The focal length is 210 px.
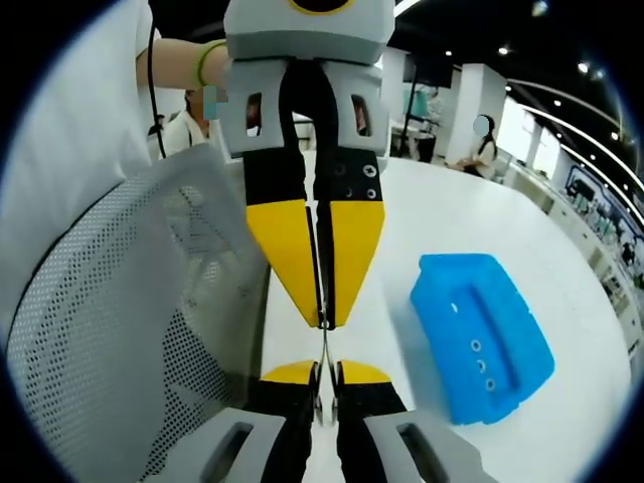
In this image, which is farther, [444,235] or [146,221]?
[444,235]

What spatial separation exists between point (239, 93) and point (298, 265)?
8.1 cm

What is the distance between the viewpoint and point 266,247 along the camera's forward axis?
0.225ft

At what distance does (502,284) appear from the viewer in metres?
0.182

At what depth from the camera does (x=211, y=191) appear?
0.201m

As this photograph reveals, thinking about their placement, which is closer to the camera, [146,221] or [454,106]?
[146,221]

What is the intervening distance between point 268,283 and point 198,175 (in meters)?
0.148

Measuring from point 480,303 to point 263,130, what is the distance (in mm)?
279

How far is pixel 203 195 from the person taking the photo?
0.192 metres

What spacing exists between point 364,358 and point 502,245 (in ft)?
1.250

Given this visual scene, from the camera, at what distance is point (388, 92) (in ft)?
9.785

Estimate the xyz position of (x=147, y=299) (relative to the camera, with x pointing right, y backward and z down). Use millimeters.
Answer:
(-140, -123, 33)

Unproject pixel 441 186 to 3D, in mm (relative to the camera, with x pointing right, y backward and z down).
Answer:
(323, -504, -198)

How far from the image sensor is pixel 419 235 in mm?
313

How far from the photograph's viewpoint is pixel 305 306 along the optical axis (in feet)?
0.243

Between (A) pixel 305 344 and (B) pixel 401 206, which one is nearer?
(A) pixel 305 344

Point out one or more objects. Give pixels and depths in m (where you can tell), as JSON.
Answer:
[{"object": "white counter", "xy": [444, 216], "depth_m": 0.370}, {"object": "thin tweezers", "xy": [325, 350]}, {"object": "blue container", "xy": [444, 302], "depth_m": 0.158}]

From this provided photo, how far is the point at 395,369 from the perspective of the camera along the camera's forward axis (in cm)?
16.1
